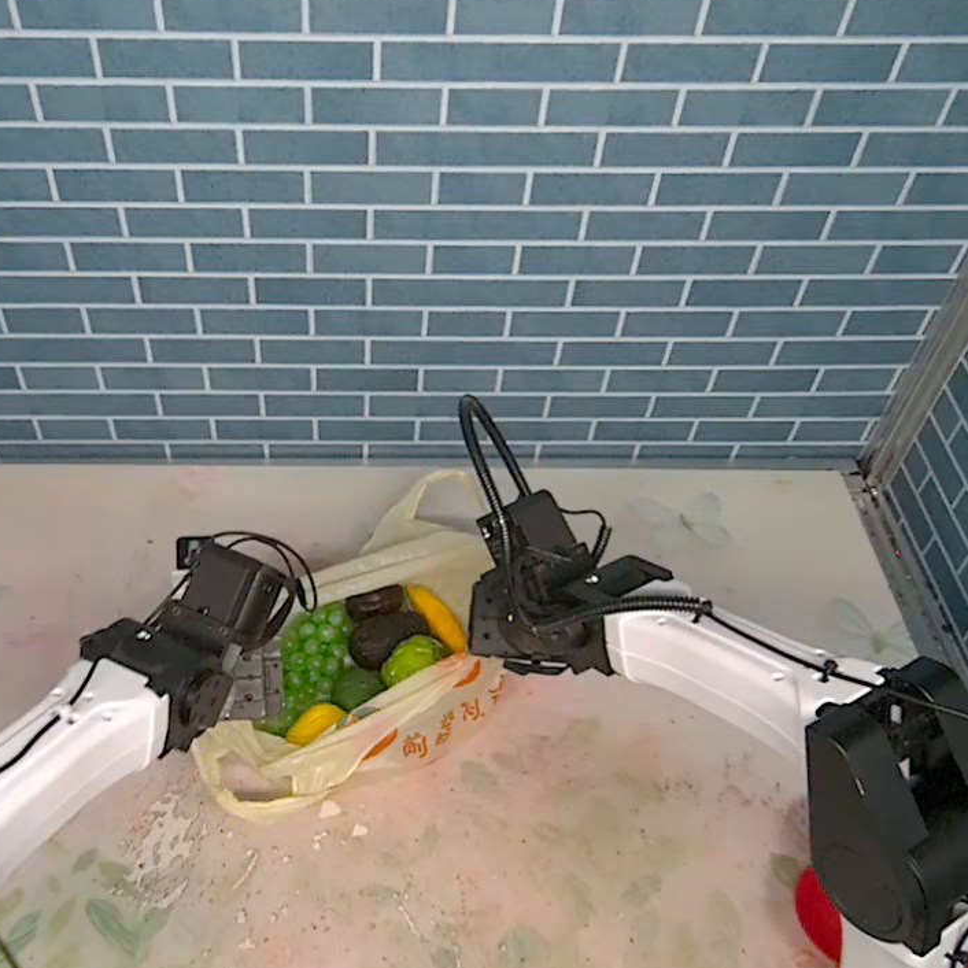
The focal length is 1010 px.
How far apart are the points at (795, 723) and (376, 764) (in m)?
0.425
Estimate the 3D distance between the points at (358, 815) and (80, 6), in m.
0.752
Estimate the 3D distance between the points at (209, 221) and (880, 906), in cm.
83.0
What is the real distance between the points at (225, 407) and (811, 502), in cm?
71.6
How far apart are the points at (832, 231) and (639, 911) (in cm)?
70.2
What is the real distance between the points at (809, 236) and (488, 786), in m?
0.647
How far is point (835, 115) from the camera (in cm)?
93.6
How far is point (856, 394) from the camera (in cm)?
120.0
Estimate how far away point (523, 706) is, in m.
1.020
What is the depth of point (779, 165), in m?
0.973
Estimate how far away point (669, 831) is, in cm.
93.9
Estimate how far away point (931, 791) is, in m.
0.546
